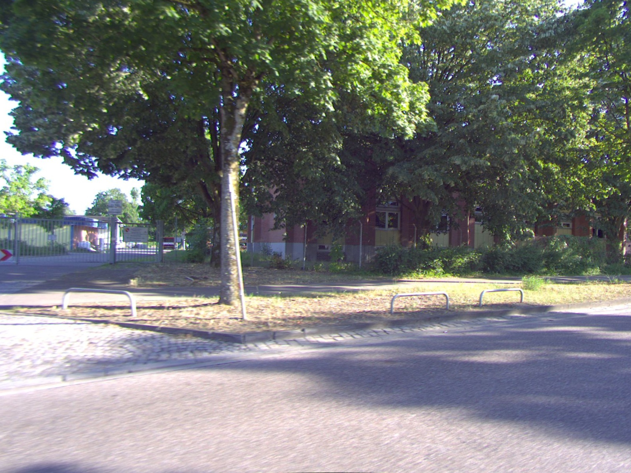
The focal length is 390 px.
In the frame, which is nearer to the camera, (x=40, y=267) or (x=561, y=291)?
(x=561, y=291)

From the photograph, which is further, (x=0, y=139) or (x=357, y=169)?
(x=357, y=169)

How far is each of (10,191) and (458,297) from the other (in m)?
34.5

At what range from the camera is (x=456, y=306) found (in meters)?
8.31

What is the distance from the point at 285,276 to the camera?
544 inches

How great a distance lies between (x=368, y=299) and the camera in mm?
9216

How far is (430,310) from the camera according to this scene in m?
7.85

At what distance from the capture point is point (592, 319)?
25.4 ft

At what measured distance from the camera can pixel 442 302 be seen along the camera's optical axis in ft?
28.6

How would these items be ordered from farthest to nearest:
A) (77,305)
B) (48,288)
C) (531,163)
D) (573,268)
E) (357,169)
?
1. (573,268)
2. (357,169)
3. (531,163)
4. (48,288)
5. (77,305)

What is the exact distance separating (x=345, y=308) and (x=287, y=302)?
1.33m

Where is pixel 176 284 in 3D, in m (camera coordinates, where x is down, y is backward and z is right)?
(1.33, -11.31, -3.97)

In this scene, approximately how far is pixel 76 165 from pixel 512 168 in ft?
59.4

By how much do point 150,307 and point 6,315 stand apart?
7.33 ft

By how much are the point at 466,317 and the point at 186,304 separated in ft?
18.6

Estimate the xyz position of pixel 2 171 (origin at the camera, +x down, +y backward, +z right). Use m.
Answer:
(-4.46, -28.80, -22.22)

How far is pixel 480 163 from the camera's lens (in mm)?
13207

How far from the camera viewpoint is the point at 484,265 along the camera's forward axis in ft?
63.1

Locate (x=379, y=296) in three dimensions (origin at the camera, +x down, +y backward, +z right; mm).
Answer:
(1462, -9720, 1640)

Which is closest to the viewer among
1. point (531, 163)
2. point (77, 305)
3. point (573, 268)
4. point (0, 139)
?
point (77, 305)

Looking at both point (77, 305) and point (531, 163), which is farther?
point (531, 163)

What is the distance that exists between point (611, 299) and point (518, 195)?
5326mm

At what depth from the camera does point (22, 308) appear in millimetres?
7412
